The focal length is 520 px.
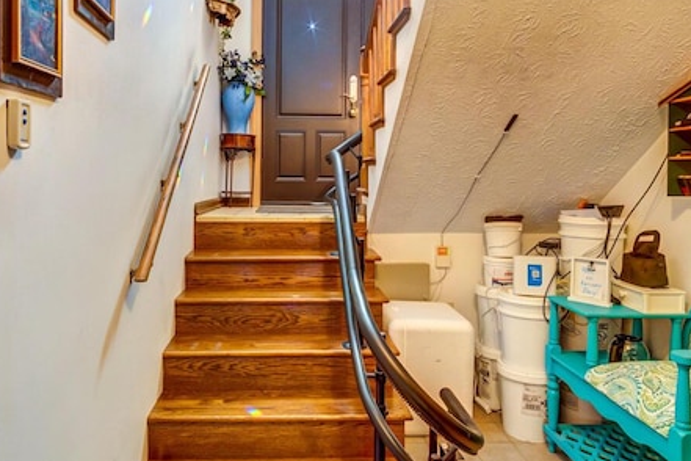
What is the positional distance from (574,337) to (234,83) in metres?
2.85

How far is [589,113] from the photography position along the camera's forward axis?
7.91 ft

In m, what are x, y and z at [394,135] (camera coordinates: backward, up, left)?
(-2.40, 0.45, -0.22)

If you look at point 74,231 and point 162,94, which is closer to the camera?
point 74,231

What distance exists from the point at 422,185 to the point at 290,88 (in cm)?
198

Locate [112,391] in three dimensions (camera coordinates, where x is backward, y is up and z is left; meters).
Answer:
(-1.57, -0.49, 0.72)

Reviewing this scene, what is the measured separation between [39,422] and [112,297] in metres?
0.49

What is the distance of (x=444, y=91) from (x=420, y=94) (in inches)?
3.9

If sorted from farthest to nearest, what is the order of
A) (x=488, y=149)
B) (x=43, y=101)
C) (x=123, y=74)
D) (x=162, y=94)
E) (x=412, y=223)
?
1. (x=412, y=223)
2. (x=488, y=149)
3. (x=162, y=94)
4. (x=123, y=74)
5. (x=43, y=101)

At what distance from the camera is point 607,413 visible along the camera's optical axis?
7.31 feet

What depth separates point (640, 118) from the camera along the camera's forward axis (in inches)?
98.1

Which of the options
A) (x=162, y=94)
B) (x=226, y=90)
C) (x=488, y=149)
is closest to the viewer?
(x=162, y=94)

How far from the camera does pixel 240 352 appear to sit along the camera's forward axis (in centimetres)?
223

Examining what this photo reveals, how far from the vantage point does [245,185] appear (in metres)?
4.28

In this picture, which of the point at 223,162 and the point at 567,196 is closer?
the point at 567,196

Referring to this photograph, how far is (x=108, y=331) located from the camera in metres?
1.53

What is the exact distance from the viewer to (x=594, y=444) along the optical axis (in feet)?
8.21

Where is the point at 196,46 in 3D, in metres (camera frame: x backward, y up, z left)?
(-2.87, 1.07, 0.87)

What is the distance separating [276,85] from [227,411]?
115 inches

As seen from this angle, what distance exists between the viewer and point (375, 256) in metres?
2.94

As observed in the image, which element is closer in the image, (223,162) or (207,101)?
(207,101)

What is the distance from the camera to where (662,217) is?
2.71 metres

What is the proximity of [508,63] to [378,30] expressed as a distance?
0.82 meters
